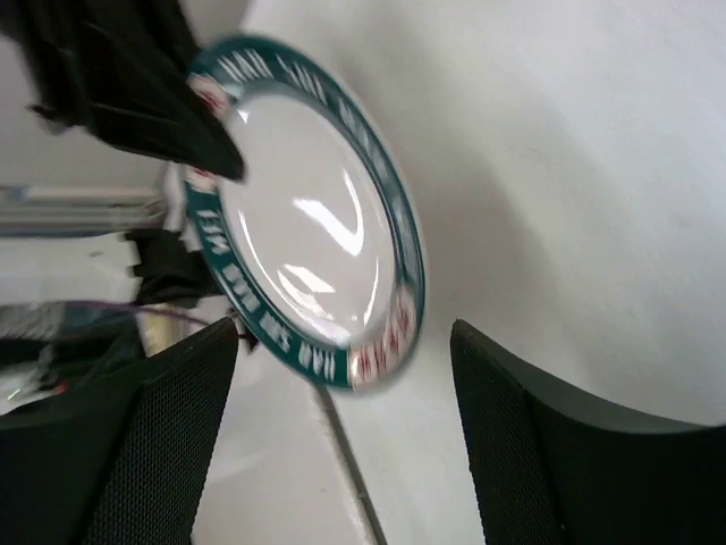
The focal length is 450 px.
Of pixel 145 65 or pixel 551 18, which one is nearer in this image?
pixel 145 65

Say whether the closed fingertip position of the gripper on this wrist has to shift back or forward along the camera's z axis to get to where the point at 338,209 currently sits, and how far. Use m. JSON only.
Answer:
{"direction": "forward", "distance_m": 0.064}

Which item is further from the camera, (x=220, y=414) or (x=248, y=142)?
(x=248, y=142)

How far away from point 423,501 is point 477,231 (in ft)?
0.77

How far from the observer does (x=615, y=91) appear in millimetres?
243

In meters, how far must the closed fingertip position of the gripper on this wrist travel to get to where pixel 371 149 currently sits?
0.07

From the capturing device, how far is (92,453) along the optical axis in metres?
0.07

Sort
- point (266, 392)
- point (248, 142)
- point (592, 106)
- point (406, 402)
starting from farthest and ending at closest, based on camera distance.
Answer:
point (266, 392), point (406, 402), point (592, 106), point (248, 142)

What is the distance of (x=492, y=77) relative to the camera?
0.980 ft

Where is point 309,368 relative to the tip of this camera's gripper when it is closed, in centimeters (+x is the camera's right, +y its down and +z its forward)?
(-2.5, 3.5, 10.7)

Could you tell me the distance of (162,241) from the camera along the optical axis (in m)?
0.51

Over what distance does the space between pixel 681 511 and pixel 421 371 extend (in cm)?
32.9

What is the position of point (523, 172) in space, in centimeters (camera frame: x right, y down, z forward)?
(10.4, -7.0, 28.8)

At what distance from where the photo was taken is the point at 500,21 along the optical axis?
0.955ft

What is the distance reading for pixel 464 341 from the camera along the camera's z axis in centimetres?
12.4

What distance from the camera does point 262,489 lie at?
60.6 centimetres

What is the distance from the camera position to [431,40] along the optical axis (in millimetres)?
335

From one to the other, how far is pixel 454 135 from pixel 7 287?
431 mm

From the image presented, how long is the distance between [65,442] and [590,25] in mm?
304

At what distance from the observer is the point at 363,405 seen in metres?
0.43

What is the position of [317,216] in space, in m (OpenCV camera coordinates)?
(-0.024, -0.032, 0.227)

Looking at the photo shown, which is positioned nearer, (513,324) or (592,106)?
(592,106)

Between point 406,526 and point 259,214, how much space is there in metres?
0.31

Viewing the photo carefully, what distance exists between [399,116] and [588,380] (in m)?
0.24

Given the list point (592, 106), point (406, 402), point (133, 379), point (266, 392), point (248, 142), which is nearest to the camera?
point (133, 379)

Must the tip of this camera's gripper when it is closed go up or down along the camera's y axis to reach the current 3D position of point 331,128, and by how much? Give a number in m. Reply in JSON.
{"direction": "up", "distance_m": 0.080}

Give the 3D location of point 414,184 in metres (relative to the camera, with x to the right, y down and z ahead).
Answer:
(0.041, -0.077, 0.359)
